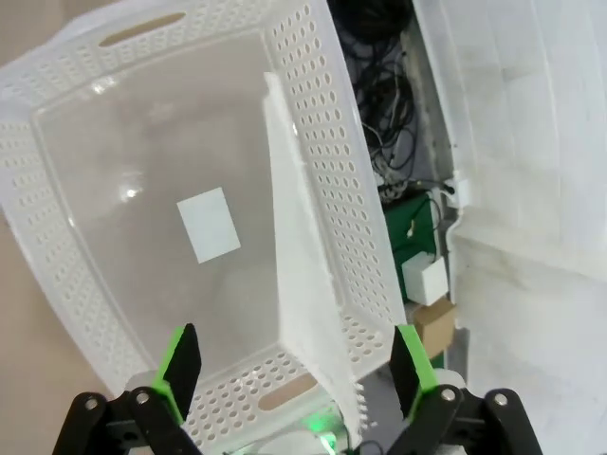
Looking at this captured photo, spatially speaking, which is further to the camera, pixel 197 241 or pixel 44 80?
pixel 197 241

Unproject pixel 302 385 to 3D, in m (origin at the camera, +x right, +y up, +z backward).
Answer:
(-0.001, -0.118, -0.257)

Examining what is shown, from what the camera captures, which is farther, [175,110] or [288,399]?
[288,399]

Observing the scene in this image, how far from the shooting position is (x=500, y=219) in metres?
1.276

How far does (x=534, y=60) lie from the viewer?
0.847 metres

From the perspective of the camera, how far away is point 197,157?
0.238m

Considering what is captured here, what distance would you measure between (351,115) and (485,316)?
1.644 m

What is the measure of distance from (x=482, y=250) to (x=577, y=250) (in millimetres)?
451

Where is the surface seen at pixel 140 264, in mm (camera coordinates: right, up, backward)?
(-120, -21, -237)

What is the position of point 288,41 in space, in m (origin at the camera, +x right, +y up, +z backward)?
(-0.010, 0.137, -0.216)

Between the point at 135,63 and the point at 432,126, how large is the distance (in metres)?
1.431

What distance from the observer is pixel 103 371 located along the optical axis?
173mm

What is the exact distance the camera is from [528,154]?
3.408ft

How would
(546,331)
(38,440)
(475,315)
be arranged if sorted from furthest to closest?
(475,315) > (546,331) > (38,440)

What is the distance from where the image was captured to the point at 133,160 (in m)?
0.219

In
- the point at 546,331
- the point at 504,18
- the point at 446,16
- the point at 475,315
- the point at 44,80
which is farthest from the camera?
the point at 475,315

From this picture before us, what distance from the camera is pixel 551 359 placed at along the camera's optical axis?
119.3 cm

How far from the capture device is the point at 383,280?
0.253 metres

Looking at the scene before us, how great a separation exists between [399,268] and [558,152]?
74.4cm

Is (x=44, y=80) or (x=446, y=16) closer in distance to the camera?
(x=44, y=80)

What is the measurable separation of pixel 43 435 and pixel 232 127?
13.34 inches

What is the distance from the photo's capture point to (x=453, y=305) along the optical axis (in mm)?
1287

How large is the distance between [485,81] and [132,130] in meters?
1.276
